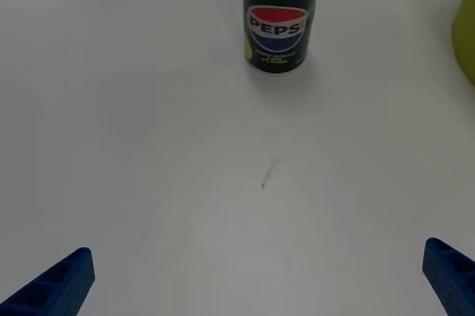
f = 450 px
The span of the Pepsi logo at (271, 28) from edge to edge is 0.041 m.
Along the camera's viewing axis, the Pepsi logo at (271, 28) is 0.313 m out.
